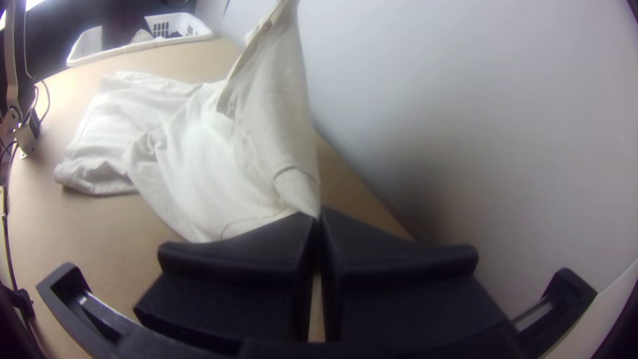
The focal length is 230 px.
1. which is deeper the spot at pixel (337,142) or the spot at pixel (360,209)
spot at pixel (337,142)
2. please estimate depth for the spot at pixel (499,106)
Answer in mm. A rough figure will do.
342
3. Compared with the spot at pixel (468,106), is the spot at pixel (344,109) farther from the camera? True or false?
true
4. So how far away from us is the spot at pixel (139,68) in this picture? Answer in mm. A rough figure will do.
438
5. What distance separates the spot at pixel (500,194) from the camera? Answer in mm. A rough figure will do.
379
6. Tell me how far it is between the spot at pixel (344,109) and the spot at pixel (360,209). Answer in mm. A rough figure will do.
277
